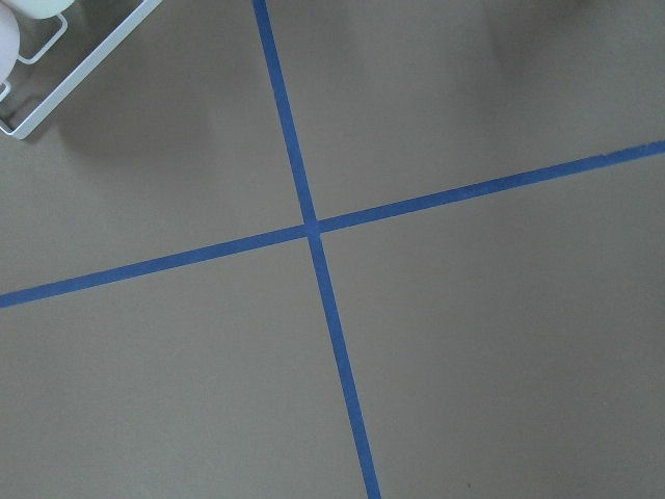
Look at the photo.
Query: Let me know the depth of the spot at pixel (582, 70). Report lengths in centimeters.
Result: 37.5 centimeters.
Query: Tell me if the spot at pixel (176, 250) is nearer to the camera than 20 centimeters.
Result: No.
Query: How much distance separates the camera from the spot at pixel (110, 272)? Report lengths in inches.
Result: 14.8 inches.
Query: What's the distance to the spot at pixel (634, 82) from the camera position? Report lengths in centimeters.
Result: 37.4 centimeters.
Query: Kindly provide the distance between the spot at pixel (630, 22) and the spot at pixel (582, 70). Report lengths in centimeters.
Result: 5.4 centimeters.
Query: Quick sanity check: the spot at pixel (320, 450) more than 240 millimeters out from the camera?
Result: Yes.
